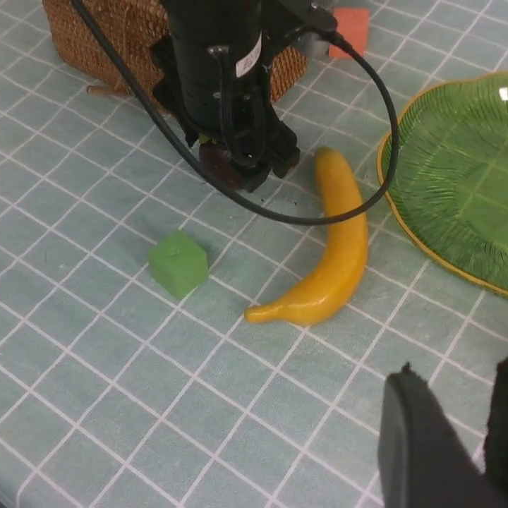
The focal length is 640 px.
Scanning the photo from the right edge inward, does the small green cube @ column 179, row 265 show up later than the banana @ column 317, row 297?
Answer:
yes
Quick one: tapping the banana @ column 317, row 297 to move it farther from the small green cube @ column 179, row 265. right or left side, as seen in the image?
Answer:
left
